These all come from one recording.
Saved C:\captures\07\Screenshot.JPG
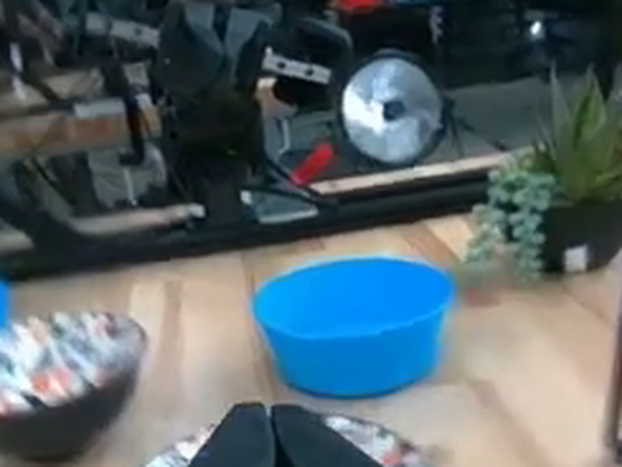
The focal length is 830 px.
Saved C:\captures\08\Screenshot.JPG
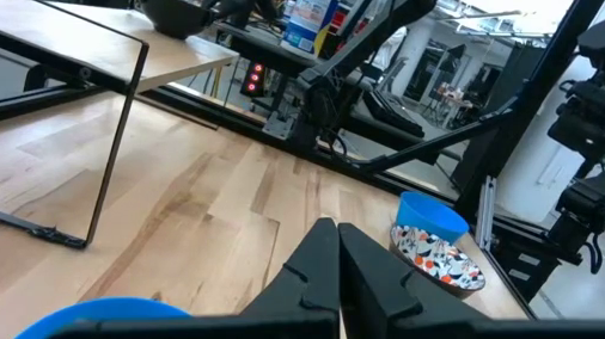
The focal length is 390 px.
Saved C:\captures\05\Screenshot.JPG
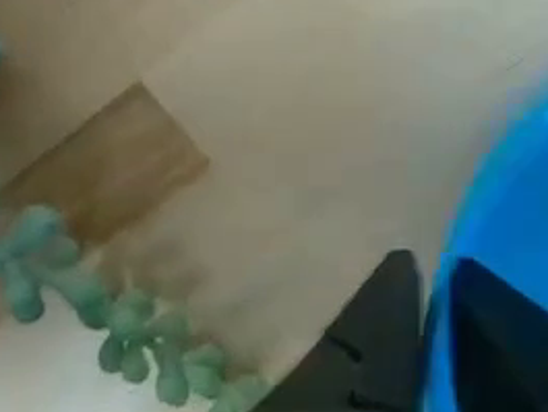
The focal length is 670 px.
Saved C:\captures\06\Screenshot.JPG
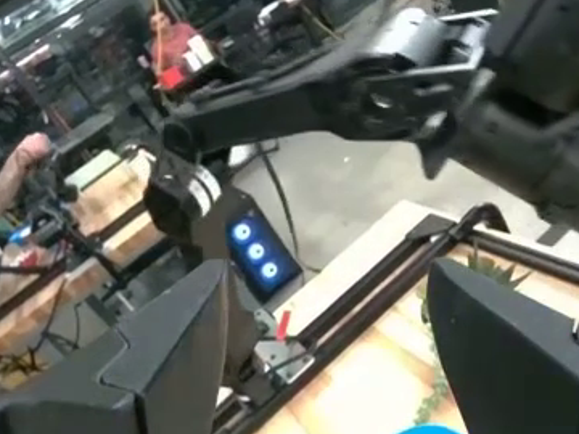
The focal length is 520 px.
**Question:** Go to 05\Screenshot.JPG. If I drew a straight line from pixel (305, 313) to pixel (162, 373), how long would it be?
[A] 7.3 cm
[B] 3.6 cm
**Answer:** B

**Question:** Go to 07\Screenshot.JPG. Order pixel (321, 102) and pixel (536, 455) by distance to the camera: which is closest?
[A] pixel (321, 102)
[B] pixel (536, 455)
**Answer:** B

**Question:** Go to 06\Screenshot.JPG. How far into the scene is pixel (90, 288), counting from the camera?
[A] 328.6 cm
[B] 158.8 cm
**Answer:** B

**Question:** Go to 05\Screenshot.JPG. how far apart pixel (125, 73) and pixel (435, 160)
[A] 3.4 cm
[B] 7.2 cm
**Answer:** B

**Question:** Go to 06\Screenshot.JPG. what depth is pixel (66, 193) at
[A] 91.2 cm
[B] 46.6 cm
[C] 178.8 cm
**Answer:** C

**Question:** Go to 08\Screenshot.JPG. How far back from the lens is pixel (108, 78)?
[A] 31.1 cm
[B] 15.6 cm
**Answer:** A

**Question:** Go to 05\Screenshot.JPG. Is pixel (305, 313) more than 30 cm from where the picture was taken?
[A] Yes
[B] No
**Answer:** B

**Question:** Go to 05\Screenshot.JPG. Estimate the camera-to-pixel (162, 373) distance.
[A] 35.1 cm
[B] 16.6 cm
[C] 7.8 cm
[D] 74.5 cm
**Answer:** B

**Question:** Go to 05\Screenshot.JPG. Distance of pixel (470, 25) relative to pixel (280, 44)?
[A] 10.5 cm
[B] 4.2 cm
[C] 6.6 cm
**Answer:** B

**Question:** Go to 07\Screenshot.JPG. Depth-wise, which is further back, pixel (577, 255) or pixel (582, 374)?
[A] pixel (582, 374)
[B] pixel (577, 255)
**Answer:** B

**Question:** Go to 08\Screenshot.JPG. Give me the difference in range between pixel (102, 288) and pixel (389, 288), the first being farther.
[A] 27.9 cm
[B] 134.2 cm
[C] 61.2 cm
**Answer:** A

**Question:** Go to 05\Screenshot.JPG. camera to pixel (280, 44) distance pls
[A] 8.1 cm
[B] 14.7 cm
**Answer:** B

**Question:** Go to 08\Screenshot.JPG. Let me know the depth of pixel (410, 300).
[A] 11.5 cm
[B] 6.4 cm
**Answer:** B

